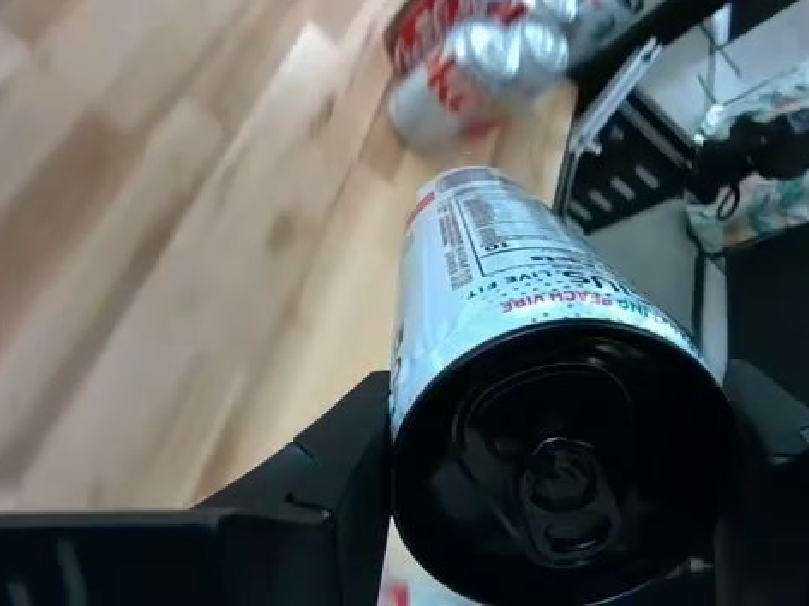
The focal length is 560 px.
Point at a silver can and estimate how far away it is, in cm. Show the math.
Location: (446, 110)
Endpoints: (408, 144), (511, 41)
Span in the image = sqrt((511 - 408)^2 + (144 - 41)^2) = 146 px
Physical span: about 12.8 cm
Distance = focal length * physical span / span in the image = 560 * 12.8 / 146 = 49.1 cm
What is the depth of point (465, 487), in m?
0.082
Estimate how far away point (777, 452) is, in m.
0.063
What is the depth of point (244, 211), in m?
0.419
